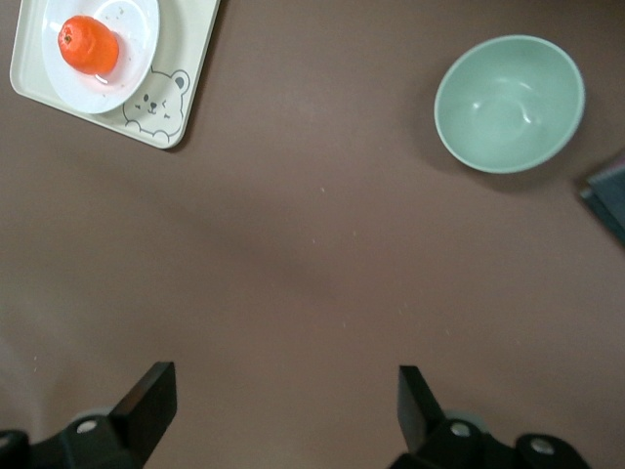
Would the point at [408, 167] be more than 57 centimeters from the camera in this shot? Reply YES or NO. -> NO.
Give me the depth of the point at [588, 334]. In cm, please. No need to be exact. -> Looks like 37 centimeters.
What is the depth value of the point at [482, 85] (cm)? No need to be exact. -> That's 37 centimeters.
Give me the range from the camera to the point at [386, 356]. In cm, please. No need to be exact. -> Depth: 44 centimeters.
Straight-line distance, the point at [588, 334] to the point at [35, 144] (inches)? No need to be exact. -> Around 33 inches, point to point.
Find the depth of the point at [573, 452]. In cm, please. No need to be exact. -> 10 centimeters from the camera.
